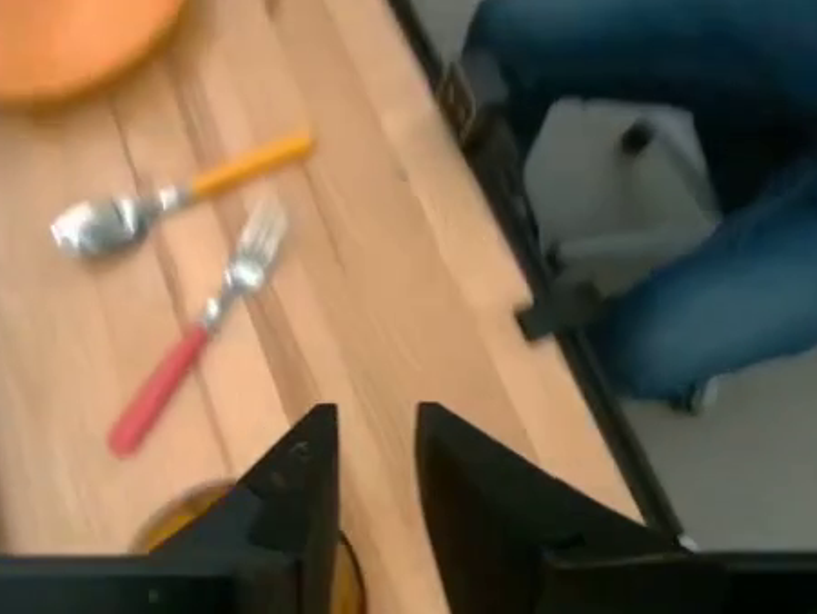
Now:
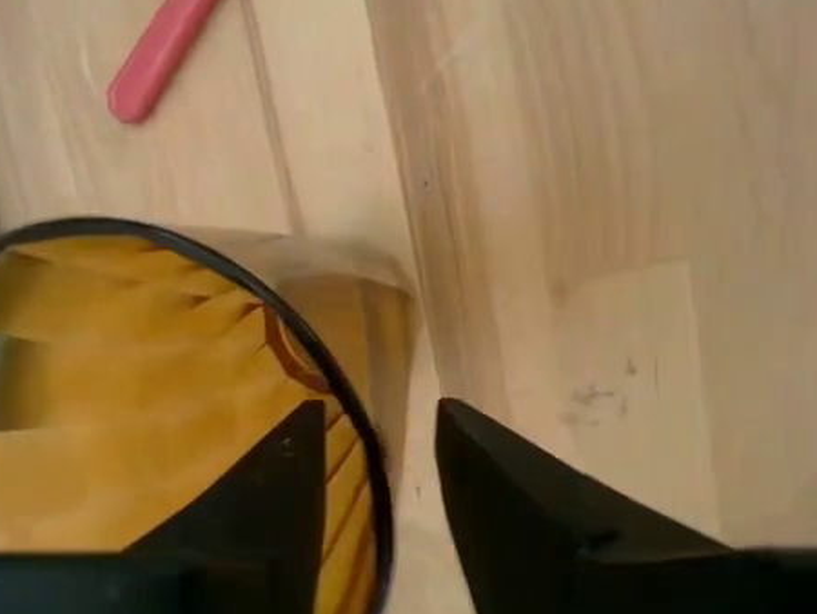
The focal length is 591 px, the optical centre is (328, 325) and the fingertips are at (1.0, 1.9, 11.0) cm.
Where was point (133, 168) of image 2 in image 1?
[121, 483]
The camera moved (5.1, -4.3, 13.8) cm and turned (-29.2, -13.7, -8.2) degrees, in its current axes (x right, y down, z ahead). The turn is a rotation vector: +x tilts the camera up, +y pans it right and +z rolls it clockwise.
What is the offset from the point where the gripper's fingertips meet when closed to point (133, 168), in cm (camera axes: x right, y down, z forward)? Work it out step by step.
Match in image 1: (121, 483)
Lens distortion: small
Corrected for the turn = (121, 483) rotated by (29.2, 13.7, 8.2) degrees = (274, 154)
Shift in x = 274 - 133 = 141 px
Pixels from centre = 274 - 328 = -54 px
Depth = (focal length * move right - pixels from centre * move ahead) / shift = (591 * 5.1 - (-54) * 13.8) / 141 = (3014.1 - (-745.2)) / 141 = 3759.3 / 141 = 26.7 cm
Right of the camera = (x - centre x) * depth / focal length = (133 - 328) * 26.7 / 591 = -8.8 cm
Down from the camera = (y - centre y) * depth / focal length = (168 - 325) * 26.7 / 591 = -7.1 cm
Offset = (right, down, depth) - fingertips = (-8.8, -7.1, 26.7) - (1.0, 1.9, 11.0) = (-9.8, -9.0, 15.7) cm
Is that point where the fingertips would close? no
